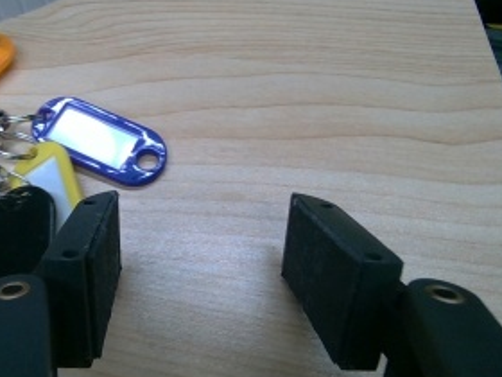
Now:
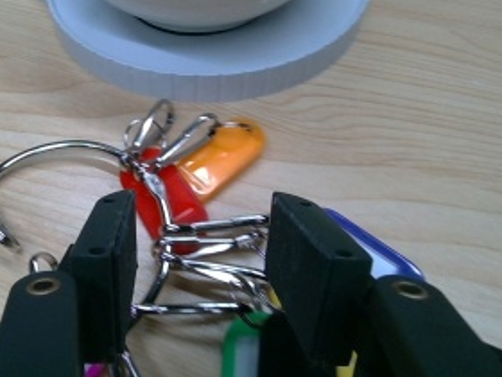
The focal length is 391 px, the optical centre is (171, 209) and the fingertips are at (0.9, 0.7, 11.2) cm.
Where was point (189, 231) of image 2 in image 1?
out of view
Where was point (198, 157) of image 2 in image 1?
out of view
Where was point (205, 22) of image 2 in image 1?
out of view
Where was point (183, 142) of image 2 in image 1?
out of view
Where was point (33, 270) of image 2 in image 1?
out of view
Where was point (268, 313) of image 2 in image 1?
out of view
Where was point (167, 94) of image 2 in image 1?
out of view
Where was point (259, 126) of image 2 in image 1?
[11, 38]
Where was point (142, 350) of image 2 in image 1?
out of view
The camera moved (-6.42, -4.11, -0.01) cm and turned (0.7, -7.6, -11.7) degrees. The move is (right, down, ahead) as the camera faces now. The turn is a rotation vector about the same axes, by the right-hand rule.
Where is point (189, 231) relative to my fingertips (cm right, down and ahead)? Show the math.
In image 1: out of view, so can't triangulate
Depth ≈ 13.0 cm
Right of the camera = (x - centre x) * depth / focal length = (189 - 171) * 13.0 / 391 = 0.6 cm
Down from the camera = (y - centre y) * depth / focal length = (231 - 209) * 13.0 / 391 = 0.7 cm
From the fingertips = (right, down, depth) - fingertips = (0.6, 0.7, 13.0) - (0.9, 0.7, 11.2) = (-0.3, 0.0, 1.8) cm
Between the fingers? no
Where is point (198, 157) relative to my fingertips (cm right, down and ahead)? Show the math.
In image 1: out of view, so can't triangulate
Depth ≈ 15.2 cm
Right of the camera = (x - centre x) * depth / focal length = (198 - 171) * 15.2 / 391 = 1.0 cm
Down from the camera = (y - centre y) * depth / focal length = (157 - 209) * 15.2 / 391 = -2.0 cm
From the fingertips = (right, down, depth) - fingertips = (1.0, -2.0, 15.2) - (0.9, 0.7, 11.2) = (0.1, -2.7, 4.0) cm
Between the fingers? no
